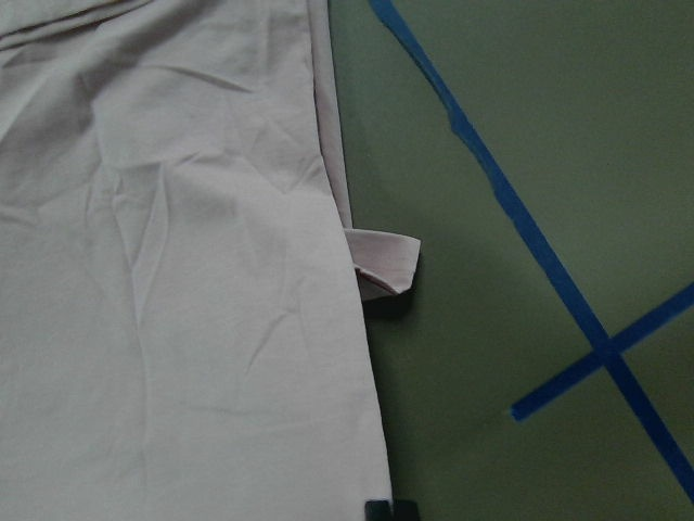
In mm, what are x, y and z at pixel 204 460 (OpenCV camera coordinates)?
(-69, 96, 239)

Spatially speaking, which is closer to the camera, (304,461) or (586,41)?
(304,461)

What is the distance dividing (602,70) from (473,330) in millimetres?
147

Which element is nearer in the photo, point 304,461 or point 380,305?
point 304,461

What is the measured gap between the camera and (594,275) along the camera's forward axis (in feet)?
0.85

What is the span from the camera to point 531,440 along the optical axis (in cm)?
26.3

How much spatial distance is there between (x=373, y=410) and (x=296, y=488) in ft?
0.16

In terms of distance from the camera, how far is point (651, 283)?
0.852ft

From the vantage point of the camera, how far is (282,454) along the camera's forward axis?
8.86 inches

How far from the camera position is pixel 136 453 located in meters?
0.25

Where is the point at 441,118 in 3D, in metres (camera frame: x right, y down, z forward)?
(0.047, -0.070, 0.251)

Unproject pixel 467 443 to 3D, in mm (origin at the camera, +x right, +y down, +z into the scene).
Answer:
(62, 96, 262)

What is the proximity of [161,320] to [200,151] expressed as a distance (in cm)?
8.7

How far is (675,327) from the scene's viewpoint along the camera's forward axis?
0.26 meters

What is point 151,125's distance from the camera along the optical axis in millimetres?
247

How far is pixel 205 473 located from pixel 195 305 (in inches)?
3.15

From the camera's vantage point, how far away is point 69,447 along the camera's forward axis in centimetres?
25.4

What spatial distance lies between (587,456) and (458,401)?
0.07m

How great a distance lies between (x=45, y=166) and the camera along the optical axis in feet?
0.81

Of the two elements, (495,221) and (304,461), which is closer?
(304,461)

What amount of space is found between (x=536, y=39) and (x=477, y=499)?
238 millimetres
